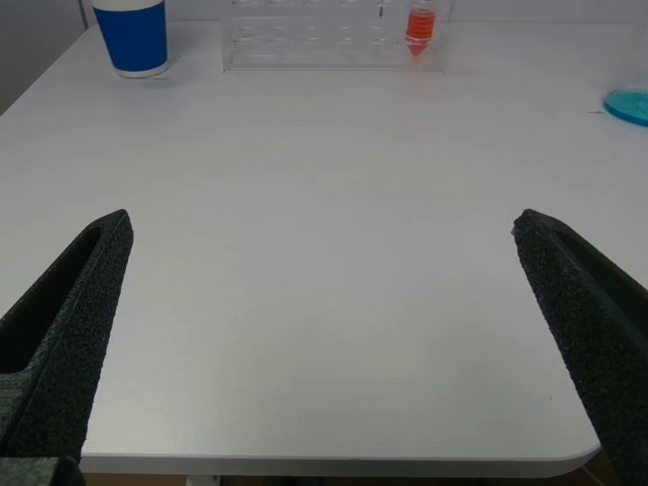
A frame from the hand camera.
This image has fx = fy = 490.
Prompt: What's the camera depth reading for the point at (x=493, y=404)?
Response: That's 23.5 cm.

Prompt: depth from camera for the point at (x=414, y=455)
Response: Around 21.3 cm.

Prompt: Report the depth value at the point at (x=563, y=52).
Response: 58.9 cm, roughly.

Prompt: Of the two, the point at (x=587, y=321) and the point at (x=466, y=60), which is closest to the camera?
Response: The point at (x=587, y=321) is in front.

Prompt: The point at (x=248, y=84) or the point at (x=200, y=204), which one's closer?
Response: It looks like the point at (x=200, y=204) is nearer.

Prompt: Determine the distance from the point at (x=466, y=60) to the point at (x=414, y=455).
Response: roughly 47.5 cm

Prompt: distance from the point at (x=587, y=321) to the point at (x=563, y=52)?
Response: I'd say 59.6 cm.

